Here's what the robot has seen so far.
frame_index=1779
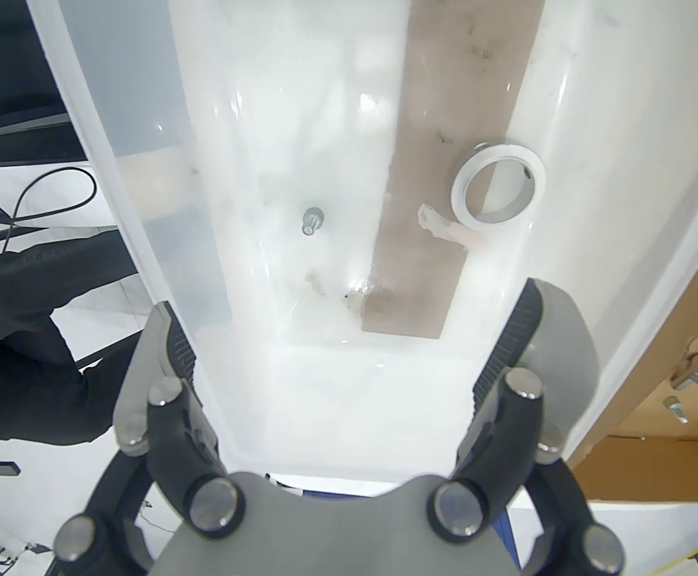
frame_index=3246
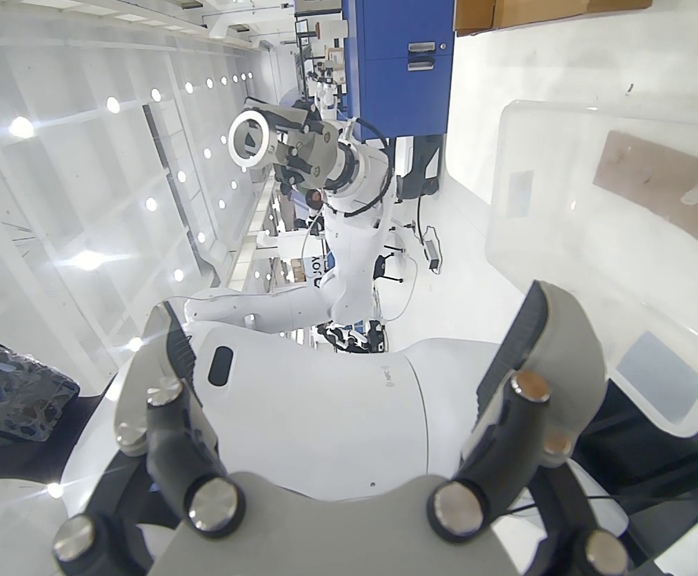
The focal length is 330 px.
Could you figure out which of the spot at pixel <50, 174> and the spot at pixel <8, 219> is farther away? Checking the spot at pixel <50, 174> against the spot at pixel <8, 219>, the farther from the camera turns out to be the spot at pixel <50, 174>.
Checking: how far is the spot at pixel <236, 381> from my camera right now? From the viewpoint of this photo, the spot at pixel <236, 381> is 41.2 centimetres away.
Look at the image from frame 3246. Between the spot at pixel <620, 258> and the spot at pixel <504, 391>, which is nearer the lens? The nearer to the camera, of the spot at pixel <504, 391> and the spot at pixel <620, 258>, is the spot at pixel <504, 391>.
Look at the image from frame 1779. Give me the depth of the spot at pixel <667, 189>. Along the camera's viewing axis, the spot at pixel <667, 189> is 19.1 centimetres out.
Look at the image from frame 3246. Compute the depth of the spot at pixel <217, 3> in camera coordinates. The image puts the spot at pixel <217, 3> at a depth of 618.4 centimetres.
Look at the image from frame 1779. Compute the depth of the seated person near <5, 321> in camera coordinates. The z-distance from the camera to the seated person near <5, 321> is 56.9 centimetres.
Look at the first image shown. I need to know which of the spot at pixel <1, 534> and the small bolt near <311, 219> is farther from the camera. Looking at the spot at pixel <1, 534> and the small bolt near <311, 219>, the one further back is the spot at pixel <1, 534>.
